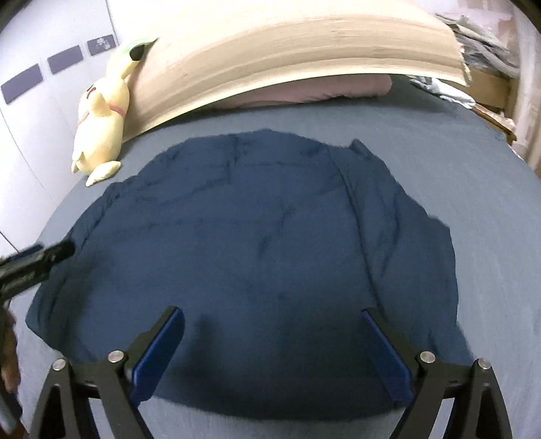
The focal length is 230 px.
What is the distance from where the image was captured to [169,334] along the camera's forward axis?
8.7cm

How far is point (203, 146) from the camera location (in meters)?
0.289

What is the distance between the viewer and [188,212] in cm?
22.4

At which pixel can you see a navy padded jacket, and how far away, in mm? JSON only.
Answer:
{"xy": [250, 249], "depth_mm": 179}

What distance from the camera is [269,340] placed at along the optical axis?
5.12 inches

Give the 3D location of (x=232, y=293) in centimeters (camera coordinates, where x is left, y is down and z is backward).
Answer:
(2.7, 5.2, -15.5)

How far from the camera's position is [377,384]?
104mm

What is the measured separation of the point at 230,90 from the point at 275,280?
0.527 meters

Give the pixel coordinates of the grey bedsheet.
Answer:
(506, 242)

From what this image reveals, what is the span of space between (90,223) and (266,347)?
0.293m

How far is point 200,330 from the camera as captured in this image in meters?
0.139

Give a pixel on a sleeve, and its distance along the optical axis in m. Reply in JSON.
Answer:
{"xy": [388, 191], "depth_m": 0.211}

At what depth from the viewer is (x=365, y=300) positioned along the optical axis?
13.6cm

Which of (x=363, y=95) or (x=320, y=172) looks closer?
(x=320, y=172)

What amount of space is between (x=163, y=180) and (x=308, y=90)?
46.0cm

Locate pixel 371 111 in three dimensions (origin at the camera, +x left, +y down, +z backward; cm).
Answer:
(-24.9, -27.4, -48.5)

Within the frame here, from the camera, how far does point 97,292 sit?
0.540ft

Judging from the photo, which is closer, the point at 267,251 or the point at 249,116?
the point at 267,251

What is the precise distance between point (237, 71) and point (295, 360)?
58.4cm
